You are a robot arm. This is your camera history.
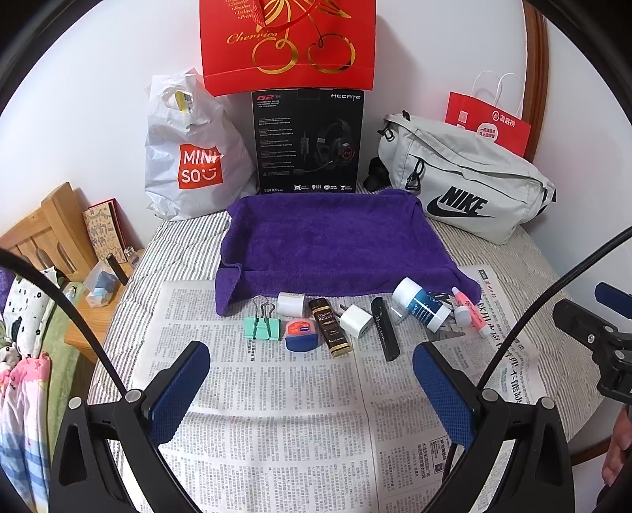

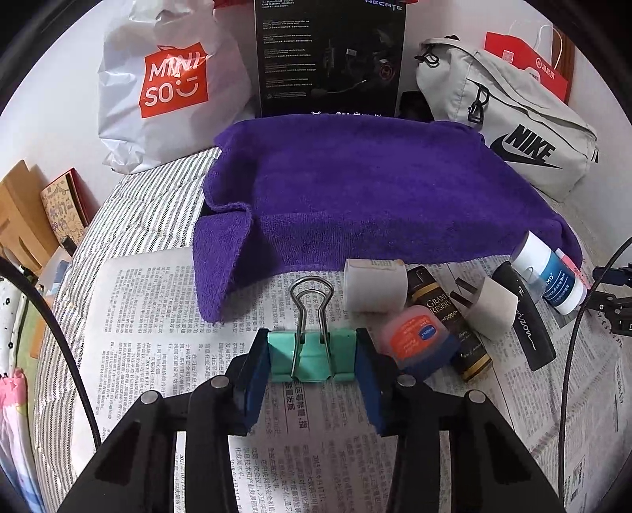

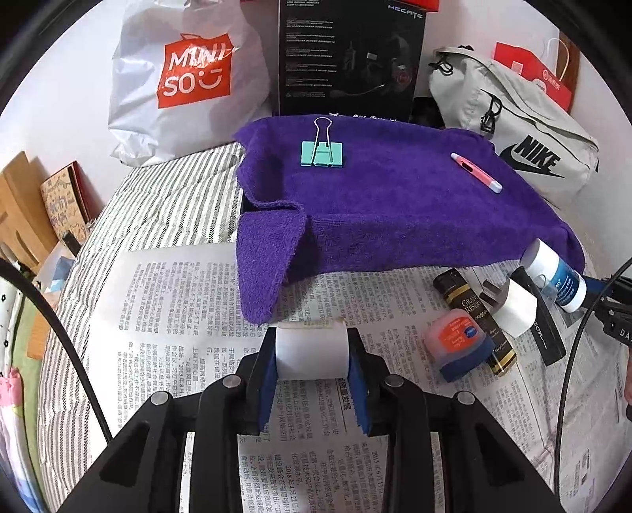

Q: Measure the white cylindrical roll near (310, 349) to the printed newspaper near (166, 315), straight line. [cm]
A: approximately 9.5 centimetres
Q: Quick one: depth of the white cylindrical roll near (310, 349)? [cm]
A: approximately 9.4 centimetres
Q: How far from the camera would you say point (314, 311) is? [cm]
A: approximately 13.7 centimetres
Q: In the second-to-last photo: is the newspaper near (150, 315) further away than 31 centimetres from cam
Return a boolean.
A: false
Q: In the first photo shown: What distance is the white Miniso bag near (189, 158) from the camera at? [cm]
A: approximately 35.8 centimetres
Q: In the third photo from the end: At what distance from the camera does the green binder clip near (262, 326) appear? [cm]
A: approximately 27.3 centimetres
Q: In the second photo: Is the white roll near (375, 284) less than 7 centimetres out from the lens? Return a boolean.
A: false
